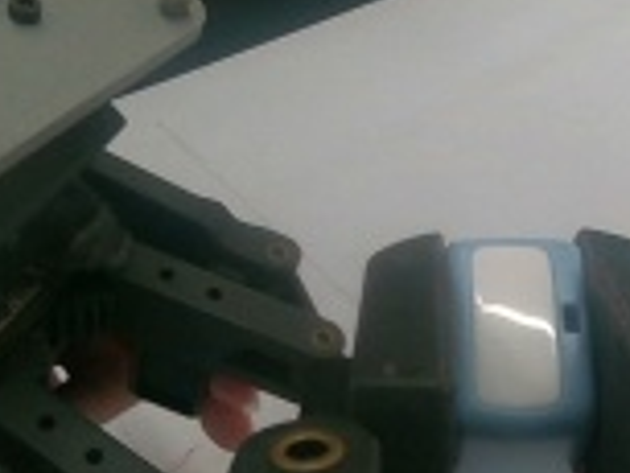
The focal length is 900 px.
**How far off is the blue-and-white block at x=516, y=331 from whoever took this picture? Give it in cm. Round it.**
9 cm

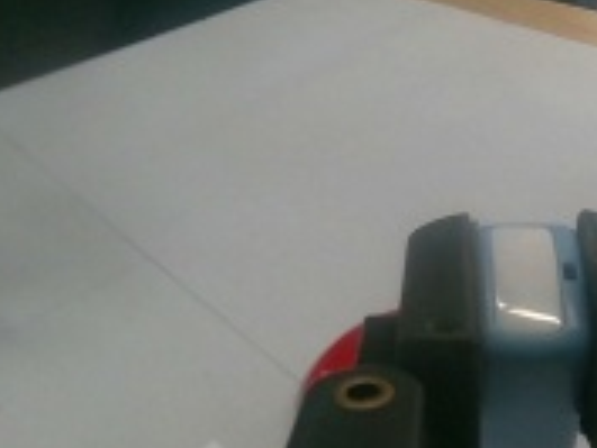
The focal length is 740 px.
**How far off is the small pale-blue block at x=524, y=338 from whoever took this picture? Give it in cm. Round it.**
8 cm

